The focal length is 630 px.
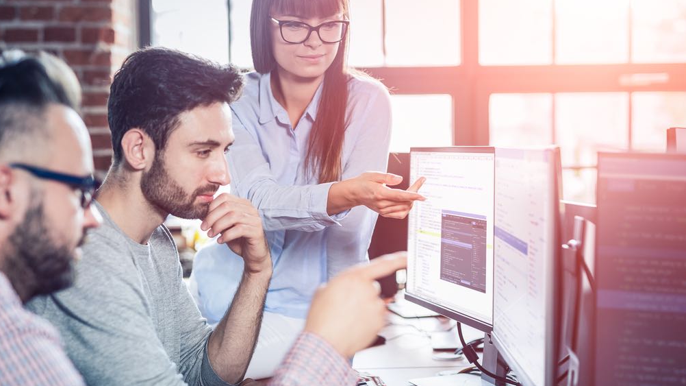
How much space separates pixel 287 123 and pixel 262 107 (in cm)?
9

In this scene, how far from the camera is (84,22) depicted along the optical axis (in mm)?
2501

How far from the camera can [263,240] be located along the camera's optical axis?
4.73 feet

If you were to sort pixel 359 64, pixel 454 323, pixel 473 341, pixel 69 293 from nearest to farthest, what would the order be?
pixel 69 293 → pixel 473 341 → pixel 454 323 → pixel 359 64

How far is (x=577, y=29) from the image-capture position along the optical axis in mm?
3229

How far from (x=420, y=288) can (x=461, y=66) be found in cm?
185

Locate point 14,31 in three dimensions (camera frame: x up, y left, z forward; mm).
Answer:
(648, 1318, 2484)

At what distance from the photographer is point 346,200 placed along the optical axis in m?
1.53

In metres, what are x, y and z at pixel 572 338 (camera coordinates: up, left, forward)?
(-0.22, -0.35, 0.98)

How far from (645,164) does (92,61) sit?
7.26ft

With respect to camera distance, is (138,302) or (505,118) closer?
(138,302)

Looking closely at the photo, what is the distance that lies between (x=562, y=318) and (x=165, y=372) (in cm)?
64

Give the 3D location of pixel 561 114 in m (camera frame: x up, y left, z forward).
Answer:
(0.40, -1.10, 3.26)

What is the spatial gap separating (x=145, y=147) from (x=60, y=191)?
1.56 feet

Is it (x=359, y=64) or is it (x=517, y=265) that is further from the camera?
(x=359, y=64)

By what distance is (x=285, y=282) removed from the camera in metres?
1.79

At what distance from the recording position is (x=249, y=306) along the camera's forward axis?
1441 millimetres

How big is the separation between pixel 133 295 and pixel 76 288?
3.7 inches

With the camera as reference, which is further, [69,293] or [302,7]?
[302,7]

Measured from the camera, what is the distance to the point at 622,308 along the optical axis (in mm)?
897

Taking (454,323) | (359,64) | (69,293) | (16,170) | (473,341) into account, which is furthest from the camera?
(359,64)

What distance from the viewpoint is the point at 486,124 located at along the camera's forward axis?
3184mm

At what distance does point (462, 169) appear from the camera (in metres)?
1.38
